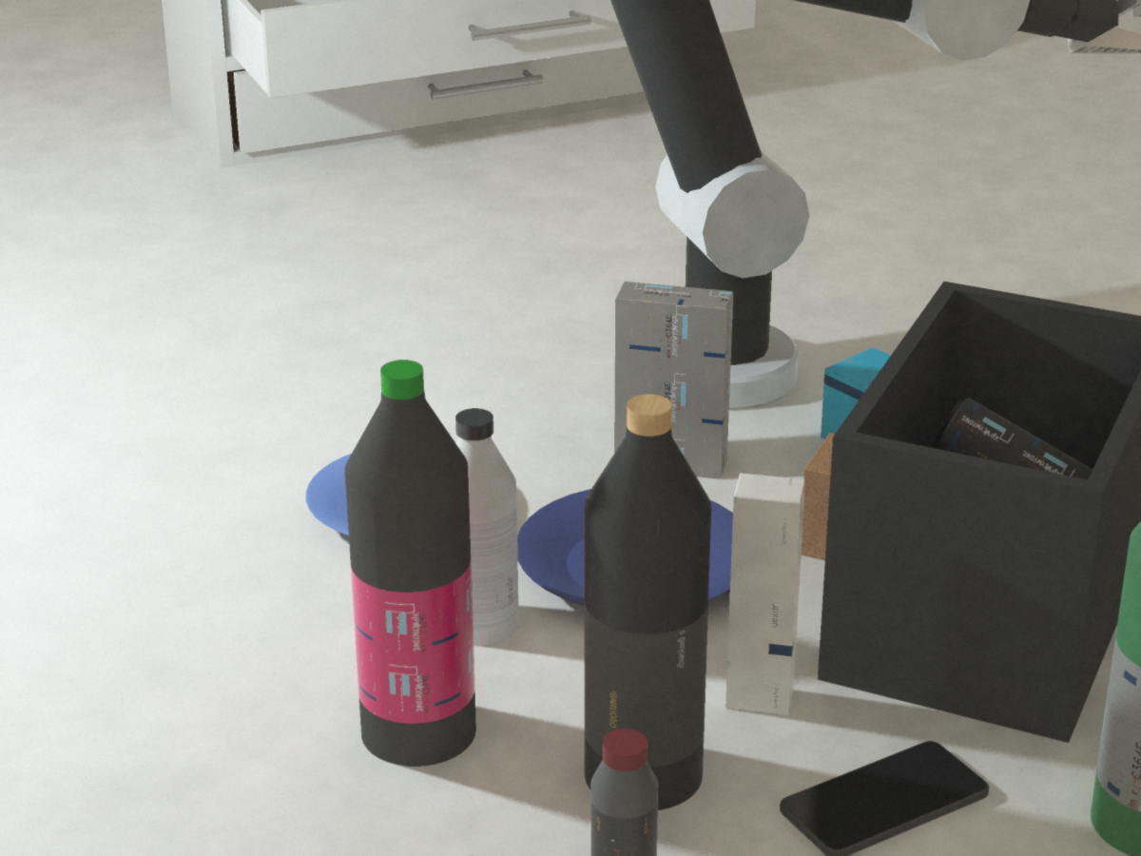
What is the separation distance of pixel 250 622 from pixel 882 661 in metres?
0.52

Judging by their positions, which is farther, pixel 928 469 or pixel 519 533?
pixel 519 533

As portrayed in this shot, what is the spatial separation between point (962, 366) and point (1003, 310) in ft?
0.22

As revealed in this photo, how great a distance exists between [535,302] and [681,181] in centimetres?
33.1

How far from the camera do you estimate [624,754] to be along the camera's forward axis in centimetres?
141.8

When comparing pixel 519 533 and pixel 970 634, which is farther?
pixel 519 533

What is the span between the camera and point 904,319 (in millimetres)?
2258

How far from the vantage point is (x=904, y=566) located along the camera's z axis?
160.6cm

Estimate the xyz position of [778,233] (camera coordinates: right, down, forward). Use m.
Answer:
(0.196, -0.184, 2.015)

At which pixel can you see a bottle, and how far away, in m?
(411, 578), 1.512 m

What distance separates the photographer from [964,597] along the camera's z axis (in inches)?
62.83

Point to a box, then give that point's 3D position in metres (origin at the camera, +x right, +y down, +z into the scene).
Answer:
(677, 364), at (0.096, -0.057, 1.917)

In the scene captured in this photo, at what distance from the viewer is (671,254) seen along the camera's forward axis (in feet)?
7.89

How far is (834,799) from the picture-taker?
1.54m

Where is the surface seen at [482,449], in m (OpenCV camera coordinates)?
(-0.069, 0.017, 1.665)

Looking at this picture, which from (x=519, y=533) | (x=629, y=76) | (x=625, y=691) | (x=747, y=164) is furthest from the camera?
(x=629, y=76)

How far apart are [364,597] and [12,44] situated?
178.7cm

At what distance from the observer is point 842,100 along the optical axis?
9.326ft

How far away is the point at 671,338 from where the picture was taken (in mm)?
1906
